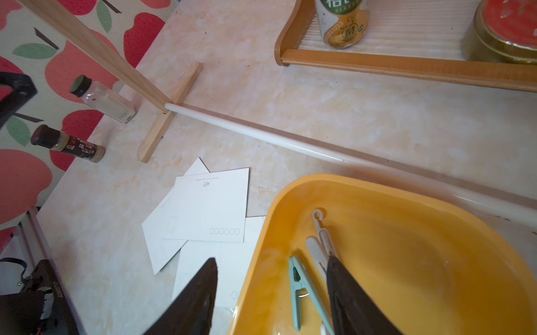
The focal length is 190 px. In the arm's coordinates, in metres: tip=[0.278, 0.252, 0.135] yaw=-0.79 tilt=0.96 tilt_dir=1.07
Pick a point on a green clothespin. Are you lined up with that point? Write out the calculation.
Green clothespin: at (299, 277)
Spot straight below the gripper: (313, 263)
Error right in the image ≈ -0.015 m
Error up in the image ≈ -0.013 m
Image right, in the arm's axes = (cos(yaw), sin(yaw)) = (cos(-0.79), sin(-0.79)) = (0.704, -0.710)
Image up, in the arm's axes = (-sin(yaw), cos(yaw)) = (0.710, 0.704)
Move = error right · image right + error up · image up = -0.015 · (0.704, -0.710) + (-0.013) · (0.710, 0.704) = (-0.020, 0.001) m
New position = tip + move = (0.278, 0.252) + (-0.020, 0.001) = (0.258, 0.253) m
Distance to move = √((-0.020)² + 0.001²) = 0.02002 m
Lined up (within 0.02 m)? 0.02002 ≥ 0.02, so no
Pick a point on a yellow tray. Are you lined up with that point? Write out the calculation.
Yellow tray: at (440, 272)
Spot straight below the gripper: (313, 263)
Error right in the image ≈ 0.106 m
Error up in the image ≈ -0.005 m
Image right, in the arm's axes = (cos(yaw), sin(yaw)) = (cos(-0.79), sin(-0.79)) = (0.704, -0.710)
Image up, in the arm's axes = (-sin(yaw), cos(yaw)) = (0.710, 0.704)
Move = error right · image right + error up · image up = 0.106 · (0.704, -0.710) + (-0.005) · (0.710, 0.704) = (0.071, -0.079) m
New position = tip + move = (0.278, 0.252) + (0.071, -0.079) = (0.349, 0.173) m
Distance to move = √(0.071² + (-0.079)²) = 0.106 m
Lined up (within 0.02 m)? 0.106 ≥ 0.02, so no
